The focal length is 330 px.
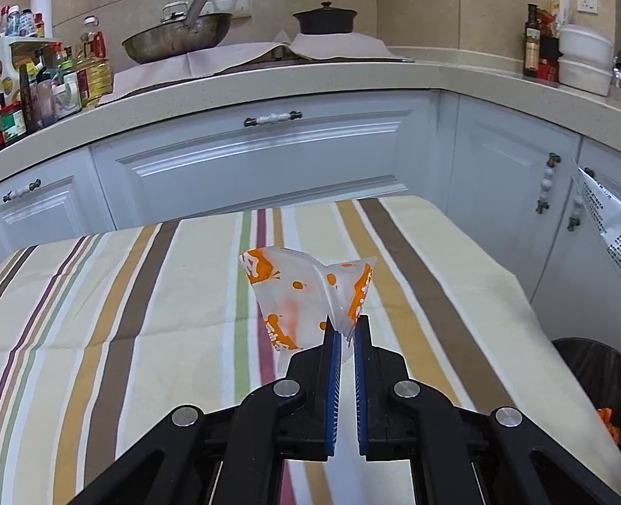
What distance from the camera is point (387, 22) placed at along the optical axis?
96.6 cm

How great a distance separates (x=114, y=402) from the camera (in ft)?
0.68

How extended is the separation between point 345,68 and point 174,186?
0.42m

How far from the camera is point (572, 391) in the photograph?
0.555 feet

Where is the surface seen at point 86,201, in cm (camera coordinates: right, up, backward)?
(-48.3, 10.2, -57.1)

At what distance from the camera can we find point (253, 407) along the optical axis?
2.90 inches

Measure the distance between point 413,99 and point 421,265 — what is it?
53.3 cm

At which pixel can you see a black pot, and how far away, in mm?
(325, 20), 741 mm

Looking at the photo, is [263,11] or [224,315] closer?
[224,315]

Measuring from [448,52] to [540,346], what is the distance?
0.84 metres

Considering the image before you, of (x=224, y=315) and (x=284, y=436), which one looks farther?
(x=224, y=315)

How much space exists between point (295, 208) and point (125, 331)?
272 millimetres

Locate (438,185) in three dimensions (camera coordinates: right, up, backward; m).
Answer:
(0.337, 0.180, -0.807)

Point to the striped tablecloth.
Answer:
[110, 316]

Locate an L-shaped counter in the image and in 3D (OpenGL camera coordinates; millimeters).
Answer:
[348, 78], at (70, 356, -599)

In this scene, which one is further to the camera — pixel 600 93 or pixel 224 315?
pixel 600 93

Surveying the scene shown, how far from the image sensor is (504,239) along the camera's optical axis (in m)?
0.62

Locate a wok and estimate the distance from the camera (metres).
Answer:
[179,38], 0.612 metres

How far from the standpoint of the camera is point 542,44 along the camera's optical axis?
615 millimetres

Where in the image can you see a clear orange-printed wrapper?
[303, 298]

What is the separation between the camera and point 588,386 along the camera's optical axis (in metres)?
0.36

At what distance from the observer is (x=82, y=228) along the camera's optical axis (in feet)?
1.96
